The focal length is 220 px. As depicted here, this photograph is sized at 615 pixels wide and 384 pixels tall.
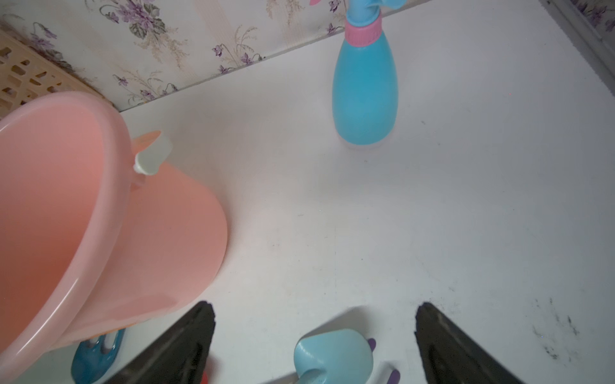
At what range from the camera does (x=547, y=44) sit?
11.38 inches

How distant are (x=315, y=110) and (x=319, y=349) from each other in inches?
12.04

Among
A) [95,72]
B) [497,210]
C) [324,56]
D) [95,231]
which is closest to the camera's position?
[95,231]

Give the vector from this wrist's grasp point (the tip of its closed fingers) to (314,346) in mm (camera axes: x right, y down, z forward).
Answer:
(5, 113, 146)

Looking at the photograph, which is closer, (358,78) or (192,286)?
(358,78)

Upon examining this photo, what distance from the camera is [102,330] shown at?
0.17m

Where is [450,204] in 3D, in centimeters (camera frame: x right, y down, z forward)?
(16.9, 1.6, 25.9)

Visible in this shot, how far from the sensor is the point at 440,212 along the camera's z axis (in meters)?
0.26

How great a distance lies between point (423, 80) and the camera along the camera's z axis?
317mm

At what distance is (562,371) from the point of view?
195 mm

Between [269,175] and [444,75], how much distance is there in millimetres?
289

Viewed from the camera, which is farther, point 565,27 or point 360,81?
point 565,27

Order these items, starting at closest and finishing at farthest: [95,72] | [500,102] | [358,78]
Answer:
[358,78]
[500,102]
[95,72]

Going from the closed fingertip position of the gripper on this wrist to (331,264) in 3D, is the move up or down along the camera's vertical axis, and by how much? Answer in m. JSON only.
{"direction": "down", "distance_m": 0.035}

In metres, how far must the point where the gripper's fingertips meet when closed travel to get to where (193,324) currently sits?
0.05

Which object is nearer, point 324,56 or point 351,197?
point 351,197

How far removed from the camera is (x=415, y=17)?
356 mm

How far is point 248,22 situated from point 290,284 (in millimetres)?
419

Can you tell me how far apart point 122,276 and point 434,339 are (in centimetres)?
20.9

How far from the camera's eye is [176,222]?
21.7cm

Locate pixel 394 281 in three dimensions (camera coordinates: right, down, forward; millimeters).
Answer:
(98, 97, 248)

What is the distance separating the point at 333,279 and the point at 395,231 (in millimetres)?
93

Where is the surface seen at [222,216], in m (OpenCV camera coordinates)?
(-0.125, 0.035, 0.310)

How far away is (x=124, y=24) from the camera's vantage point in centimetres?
36.7

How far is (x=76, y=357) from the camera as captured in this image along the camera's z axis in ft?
1.02

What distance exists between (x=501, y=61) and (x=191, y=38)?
1.651 feet

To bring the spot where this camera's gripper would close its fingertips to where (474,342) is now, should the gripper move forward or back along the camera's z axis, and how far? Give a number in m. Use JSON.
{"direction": "back", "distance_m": 0.030}
